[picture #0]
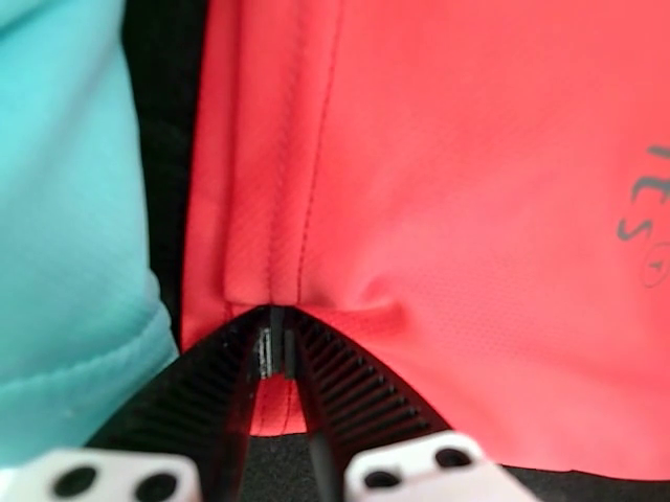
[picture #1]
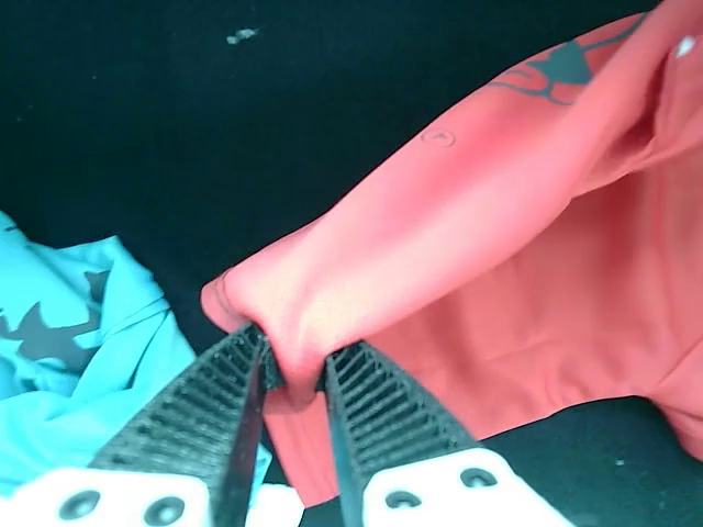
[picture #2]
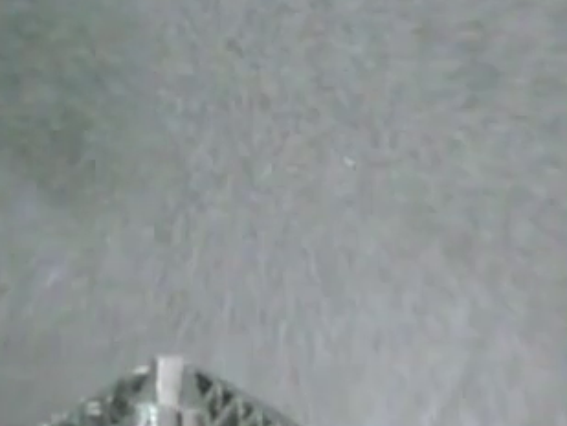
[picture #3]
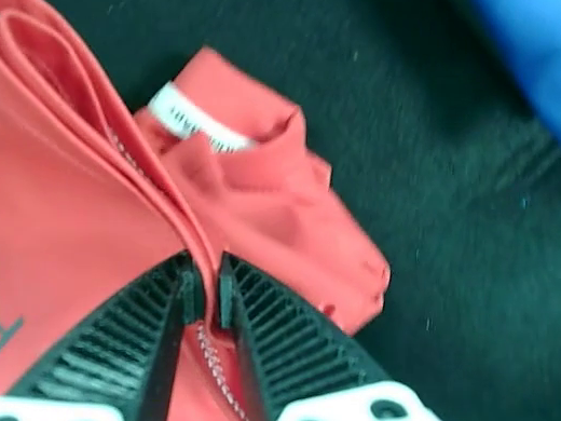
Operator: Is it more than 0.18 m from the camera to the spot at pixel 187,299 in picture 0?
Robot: no
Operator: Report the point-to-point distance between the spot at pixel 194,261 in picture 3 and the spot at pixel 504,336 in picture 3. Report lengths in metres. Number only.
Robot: 0.135
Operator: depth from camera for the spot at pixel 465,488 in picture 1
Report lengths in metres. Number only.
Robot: 0.076
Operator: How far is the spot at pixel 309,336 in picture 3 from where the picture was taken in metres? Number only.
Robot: 0.099
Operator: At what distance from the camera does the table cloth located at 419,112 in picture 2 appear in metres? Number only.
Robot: 0.187
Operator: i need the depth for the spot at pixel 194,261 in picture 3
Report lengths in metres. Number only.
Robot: 0.128
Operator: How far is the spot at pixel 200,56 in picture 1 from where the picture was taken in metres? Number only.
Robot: 0.274
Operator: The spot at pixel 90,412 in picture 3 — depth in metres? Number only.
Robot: 0.073
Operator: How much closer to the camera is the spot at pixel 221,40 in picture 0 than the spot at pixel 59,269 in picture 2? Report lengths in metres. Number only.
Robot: 0.064
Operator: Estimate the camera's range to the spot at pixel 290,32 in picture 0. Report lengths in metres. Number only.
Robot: 0.113
